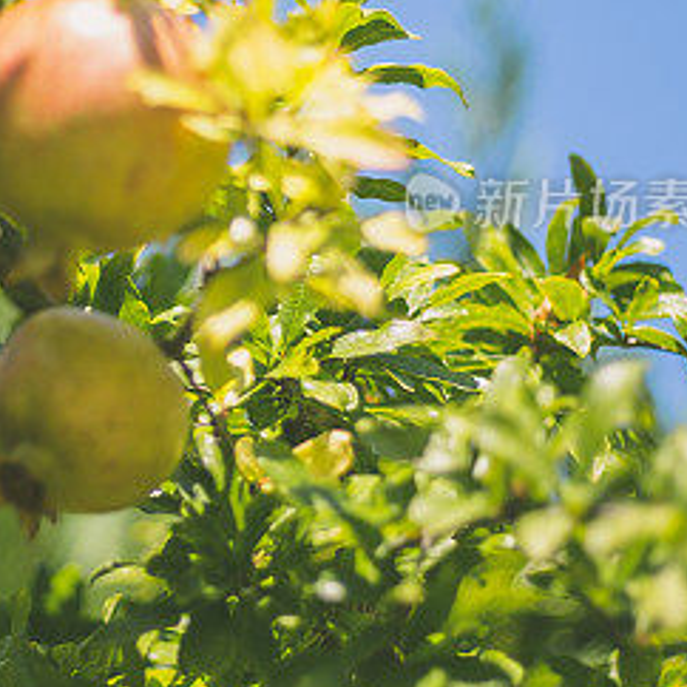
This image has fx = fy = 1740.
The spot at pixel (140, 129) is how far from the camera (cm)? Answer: Approximately 47.3 centimeters.
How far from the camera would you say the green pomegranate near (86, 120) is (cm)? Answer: Somewhere near 47.1 centimeters.
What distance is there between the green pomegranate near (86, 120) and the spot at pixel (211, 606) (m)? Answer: About 0.183 meters, straight-line.
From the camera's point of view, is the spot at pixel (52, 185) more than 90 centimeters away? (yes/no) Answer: no
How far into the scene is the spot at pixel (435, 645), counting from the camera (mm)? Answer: The spot at pixel (435, 645) sits about 499 millimeters away.
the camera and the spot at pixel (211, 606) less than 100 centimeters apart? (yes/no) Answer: yes
